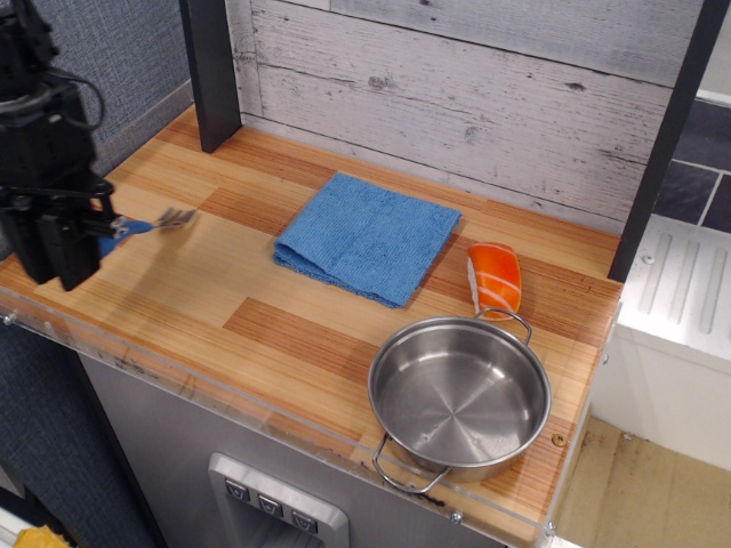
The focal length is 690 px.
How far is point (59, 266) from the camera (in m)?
0.386
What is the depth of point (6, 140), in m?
0.352
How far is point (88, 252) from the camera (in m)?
0.401
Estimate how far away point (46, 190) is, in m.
0.361
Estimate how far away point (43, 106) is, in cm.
35.6
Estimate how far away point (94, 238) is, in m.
0.398
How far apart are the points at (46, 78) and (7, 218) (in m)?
0.079
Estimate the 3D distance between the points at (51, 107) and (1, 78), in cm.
3.0
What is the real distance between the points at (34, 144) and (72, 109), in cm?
3.1
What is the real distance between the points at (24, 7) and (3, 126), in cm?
5.8
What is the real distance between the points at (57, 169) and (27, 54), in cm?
6.0
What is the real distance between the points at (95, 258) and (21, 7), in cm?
14.1
